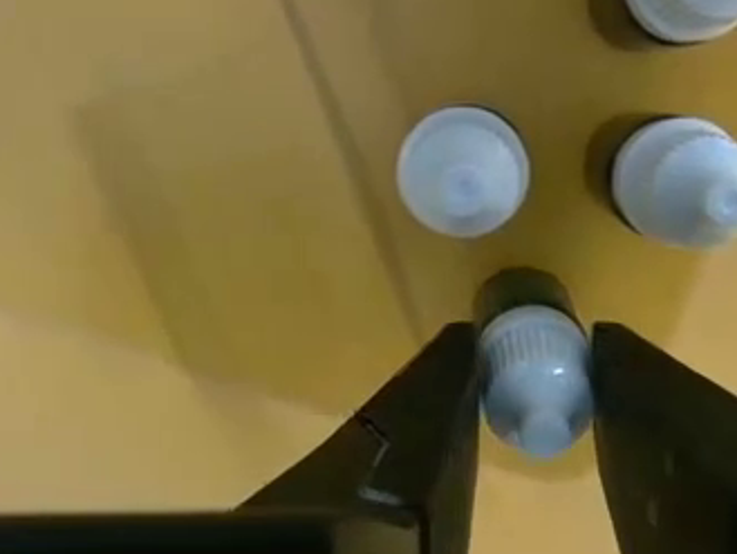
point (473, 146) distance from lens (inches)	3.6
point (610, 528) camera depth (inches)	5.7
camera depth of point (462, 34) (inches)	4.9
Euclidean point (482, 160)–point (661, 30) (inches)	1.2
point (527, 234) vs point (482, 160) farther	point (527, 234)
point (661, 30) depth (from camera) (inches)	3.6
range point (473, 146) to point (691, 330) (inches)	2.7
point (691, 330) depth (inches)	5.2
